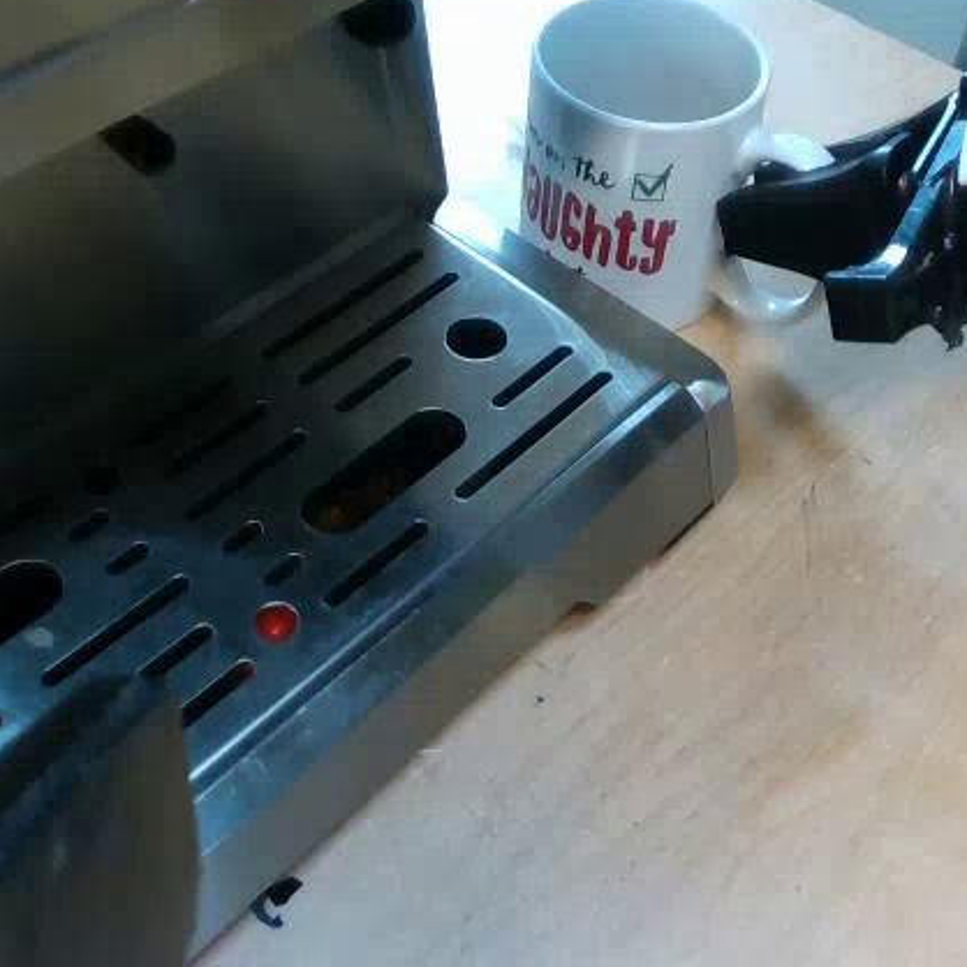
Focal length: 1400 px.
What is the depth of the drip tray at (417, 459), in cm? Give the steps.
Physical span ~ 12.5 cm
Edge pixels: (158, 382), (448, 718)
Apparent span = sqrt((448 - 158)**2 + (718 - 382)**2) = 444 px
Distance from the camera = focal length * physical span / apparent span = 1400 * 12.5 / 444 = 39.4 cm
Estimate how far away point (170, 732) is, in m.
0.115
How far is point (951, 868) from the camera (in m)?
0.383
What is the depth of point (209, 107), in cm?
36.6
